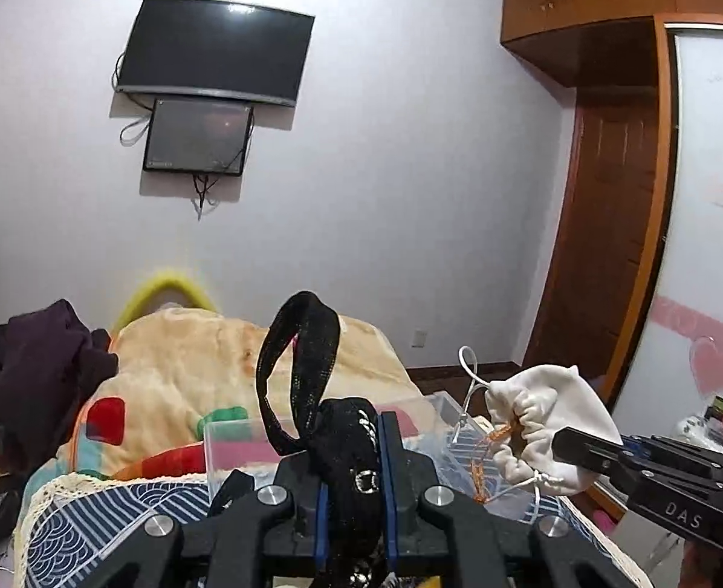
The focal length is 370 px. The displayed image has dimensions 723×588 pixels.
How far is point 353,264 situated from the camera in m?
1.709

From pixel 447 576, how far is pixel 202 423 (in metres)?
0.616

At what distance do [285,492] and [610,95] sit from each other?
259.6cm

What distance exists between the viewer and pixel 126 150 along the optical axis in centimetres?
115.1

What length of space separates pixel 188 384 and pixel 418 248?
4.616ft

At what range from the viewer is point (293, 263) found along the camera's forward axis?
1.587 meters

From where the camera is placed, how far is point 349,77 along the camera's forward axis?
144.1cm

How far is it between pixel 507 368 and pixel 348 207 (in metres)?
1.576

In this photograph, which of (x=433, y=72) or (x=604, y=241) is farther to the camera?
(x=604, y=241)

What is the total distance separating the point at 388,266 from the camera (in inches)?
70.57

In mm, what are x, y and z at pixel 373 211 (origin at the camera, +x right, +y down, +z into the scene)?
(57, -378, 1676)

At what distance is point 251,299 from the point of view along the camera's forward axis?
155.0 cm

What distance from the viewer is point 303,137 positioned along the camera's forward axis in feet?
4.741

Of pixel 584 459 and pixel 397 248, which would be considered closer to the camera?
pixel 584 459

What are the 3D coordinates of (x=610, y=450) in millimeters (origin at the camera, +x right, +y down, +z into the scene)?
(132, 78, 151)

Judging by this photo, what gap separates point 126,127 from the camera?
44.16 inches

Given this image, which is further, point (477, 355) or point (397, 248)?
point (477, 355)

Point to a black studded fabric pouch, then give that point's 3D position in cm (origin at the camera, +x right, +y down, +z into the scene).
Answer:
(349,455), at (-0.3, 4.4, 9.5)
